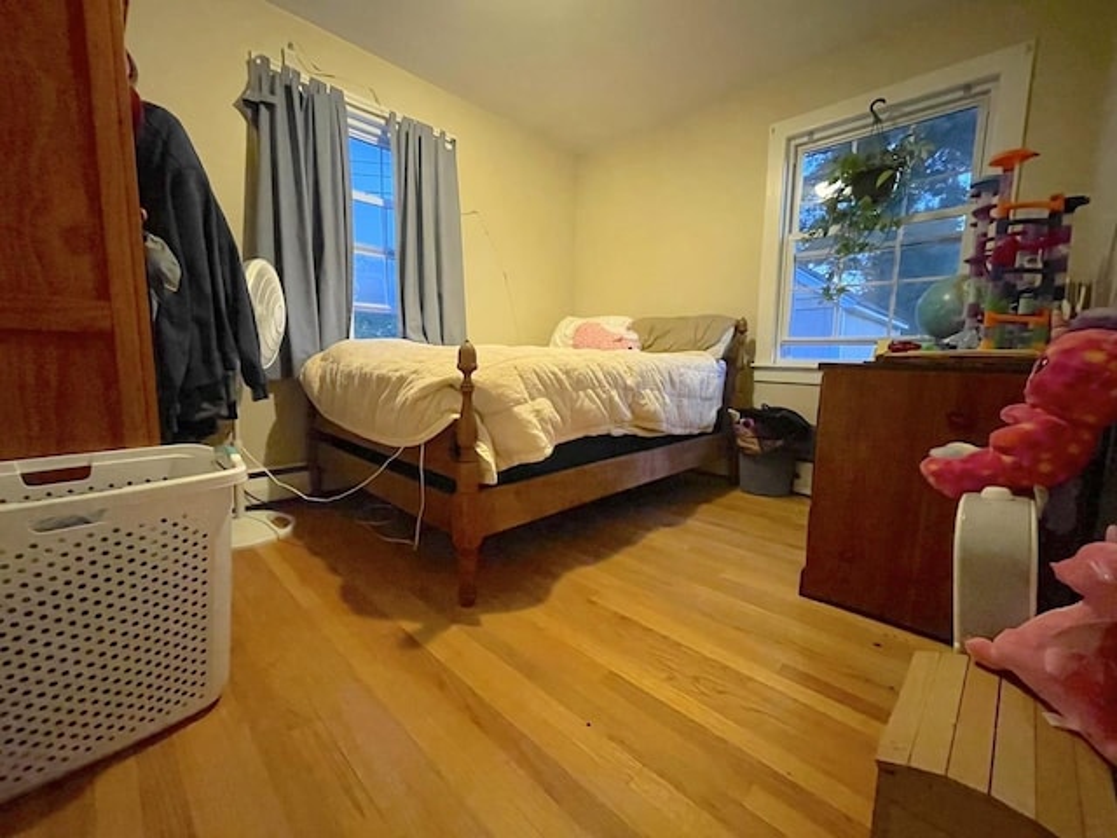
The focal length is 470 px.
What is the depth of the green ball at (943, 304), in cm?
158.9
